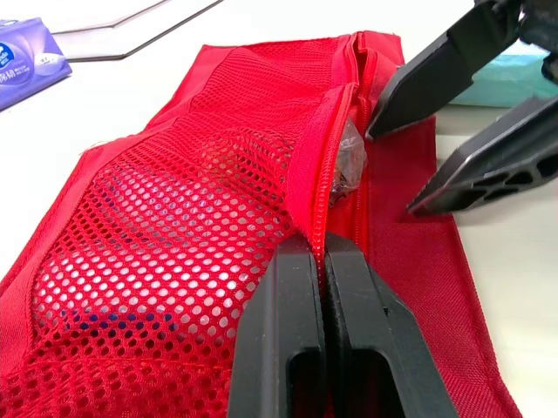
The distance between the lens and pixel (473, 230) is 122 millimeters.
The distance between the lens and pixel (405, 104) is 156 millimeters.
The distance between the lens and pixel (544, 122) is 98 millimeters.
